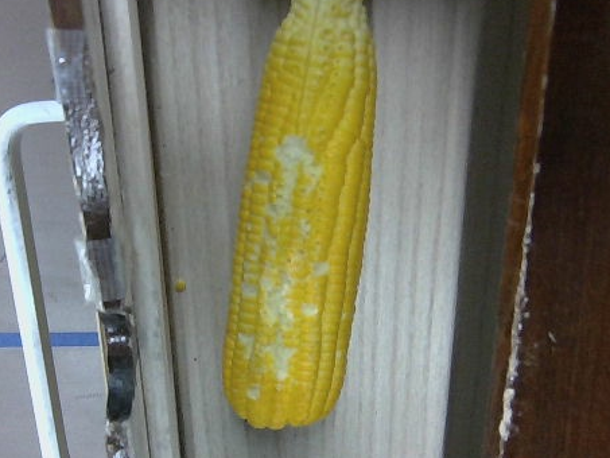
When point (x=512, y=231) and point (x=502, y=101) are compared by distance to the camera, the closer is point (x=512, y=231).
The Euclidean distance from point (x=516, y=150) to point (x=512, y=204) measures 16 millimeters.
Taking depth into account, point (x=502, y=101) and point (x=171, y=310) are 167 millimeters apart.
